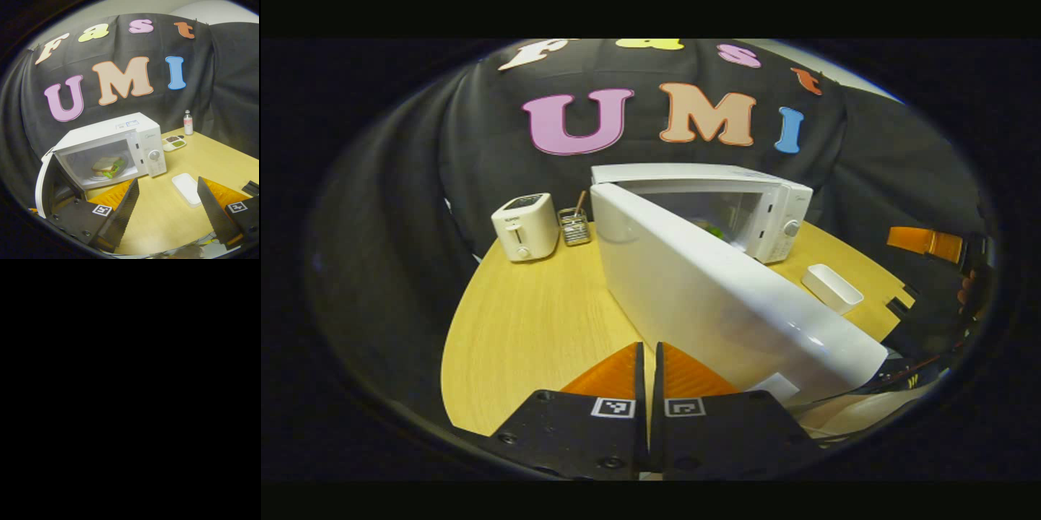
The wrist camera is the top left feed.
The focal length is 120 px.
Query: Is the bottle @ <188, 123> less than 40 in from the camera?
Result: Yes
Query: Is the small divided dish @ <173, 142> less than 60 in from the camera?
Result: Yes
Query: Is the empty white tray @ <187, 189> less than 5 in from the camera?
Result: No
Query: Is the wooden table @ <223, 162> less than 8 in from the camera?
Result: No
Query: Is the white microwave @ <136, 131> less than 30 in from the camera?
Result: Yes
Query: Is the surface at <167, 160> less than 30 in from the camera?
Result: Yes
